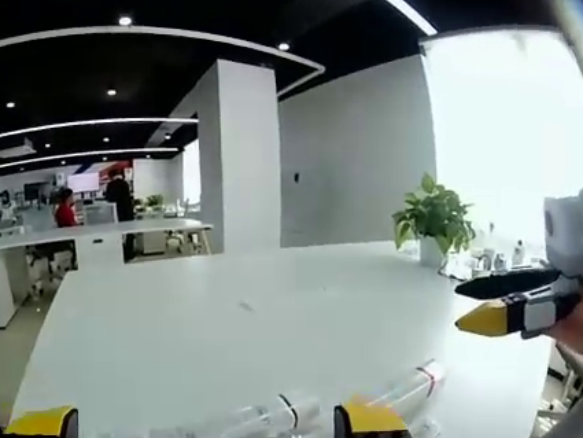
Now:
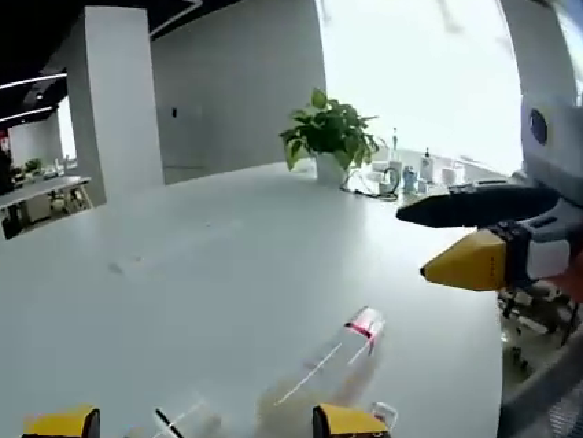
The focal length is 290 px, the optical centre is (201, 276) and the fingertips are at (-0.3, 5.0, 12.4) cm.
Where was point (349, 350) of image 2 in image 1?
[413, 384]
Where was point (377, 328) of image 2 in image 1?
[440, 376]
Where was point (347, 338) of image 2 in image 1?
[415, 377]
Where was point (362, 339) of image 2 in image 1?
[426, 379]
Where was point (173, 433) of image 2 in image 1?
[291, 411]
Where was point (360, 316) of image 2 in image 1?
[428, 365]
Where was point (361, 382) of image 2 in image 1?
[421, 410]
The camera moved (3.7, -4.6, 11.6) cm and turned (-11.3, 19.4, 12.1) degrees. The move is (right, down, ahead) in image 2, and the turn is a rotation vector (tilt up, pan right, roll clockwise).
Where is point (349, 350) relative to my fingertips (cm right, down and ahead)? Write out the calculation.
Match in image 1: (413, 384)
Lens distortion: too large to triangulate
Estimated depth ≈ 22.8 cm
Right of the camera ≈ 13.2 cm
Down from the camera ≈ 6.6 cm
Offset = (right, down, depth) - fingertips = (13.2, 6.6, 22.8) - (-0.3, 5.0, 12.4) = (13.5, 1.6, 10.4) cm
Between the fingers? no
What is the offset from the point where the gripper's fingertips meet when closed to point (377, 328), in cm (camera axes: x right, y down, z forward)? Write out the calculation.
Match in image 1: (440, 376)
Lens distortion: too large to triangulate
Estimated depth ≈ 25.0 cm
Right of the camera ≈ 17.8 cm
Down from the camera ≈ 5.3 cm
Offset = (right, down, depth) - fingertips = (17.8, 5.3, 25.0) - (-0.3, 5.0, 12.4) = (18.1, 0.3, 12.6) cm
Between the fingers? no
